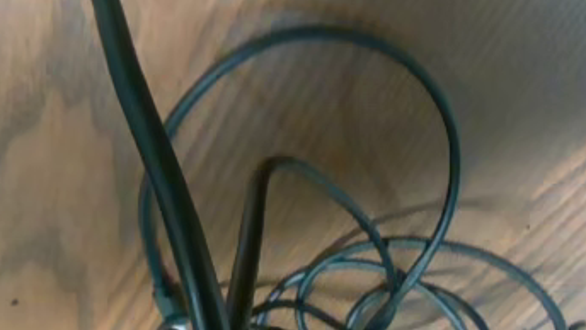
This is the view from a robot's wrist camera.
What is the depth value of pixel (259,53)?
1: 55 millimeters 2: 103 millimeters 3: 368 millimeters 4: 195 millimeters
4: 195 millimeters
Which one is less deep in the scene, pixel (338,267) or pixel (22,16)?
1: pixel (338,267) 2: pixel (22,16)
2: pixel (22,16)
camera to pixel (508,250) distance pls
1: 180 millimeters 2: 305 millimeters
2: 305 millimeters
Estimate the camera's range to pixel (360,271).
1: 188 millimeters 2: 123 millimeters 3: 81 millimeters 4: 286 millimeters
4: 286 millimeters
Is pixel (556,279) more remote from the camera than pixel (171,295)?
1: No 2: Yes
2: Yes
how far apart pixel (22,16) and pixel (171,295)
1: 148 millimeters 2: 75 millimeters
1: 148 millimeters
